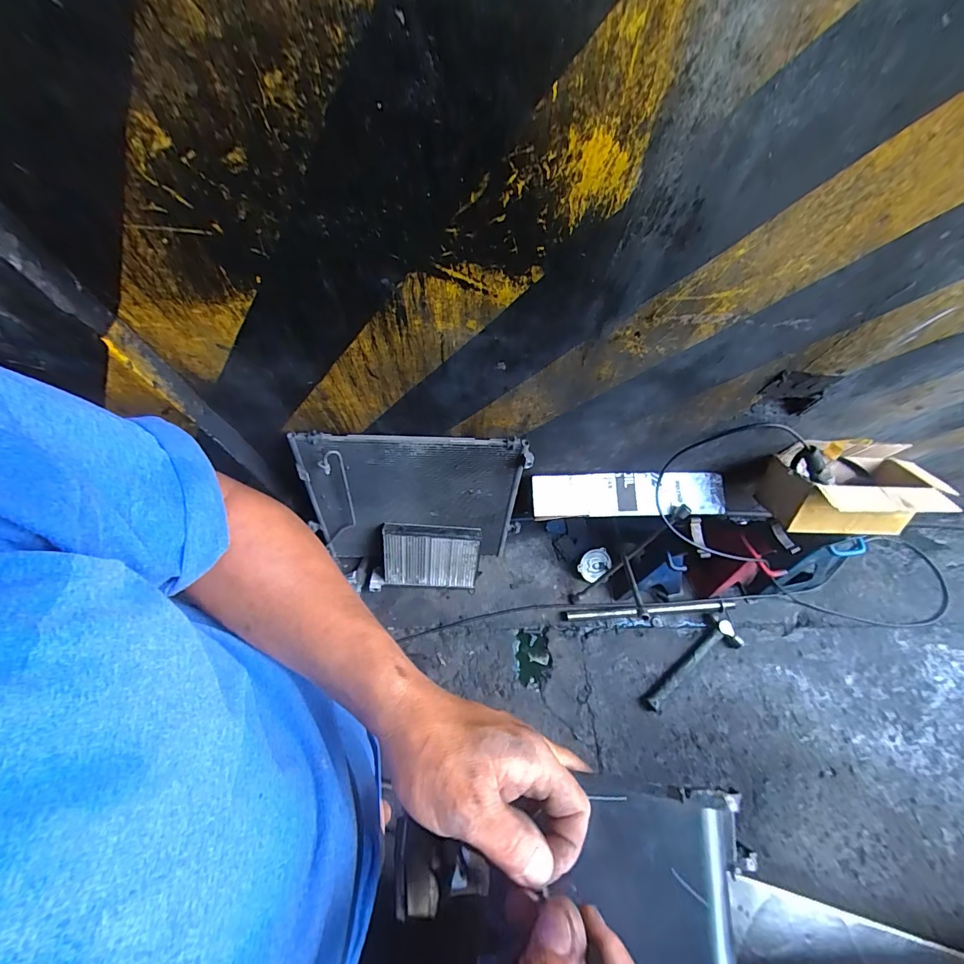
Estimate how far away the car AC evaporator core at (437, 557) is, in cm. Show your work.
Edge pixels: (382, 554), (479, 559)
Real size ≈ 29.2 cm
Size in the image = √((479 - 382)² + (559 - 554)²) = 97 px
Focal length ≈ 420 px
Distance = focal length · real size / size in the image = 420 · 29.2 / 97 = 126.4 cm
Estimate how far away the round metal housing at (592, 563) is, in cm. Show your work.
Edge pixels: (579, 576), (608, 553)
Real size ≈ 12.0 cm
Size in the image = √((608 - 579)² + (576 - 553)²) = 37 px
Distance = focal length · real size / size in the image = 420 · 12.0 / 37 = 136.2 cm
